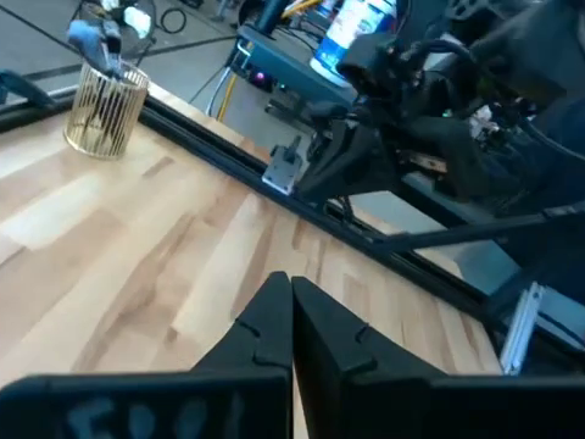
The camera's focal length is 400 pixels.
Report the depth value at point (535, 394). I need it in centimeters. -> Estimated at 3.9 cm.
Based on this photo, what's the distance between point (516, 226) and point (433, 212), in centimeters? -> They're about 34.7 cm apart.
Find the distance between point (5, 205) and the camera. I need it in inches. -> I'd say 13.3 in.
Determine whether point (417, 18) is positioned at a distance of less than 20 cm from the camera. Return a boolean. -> False
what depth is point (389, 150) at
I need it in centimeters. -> Its depth is about 32.6 cm.
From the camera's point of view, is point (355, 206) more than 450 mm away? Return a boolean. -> True
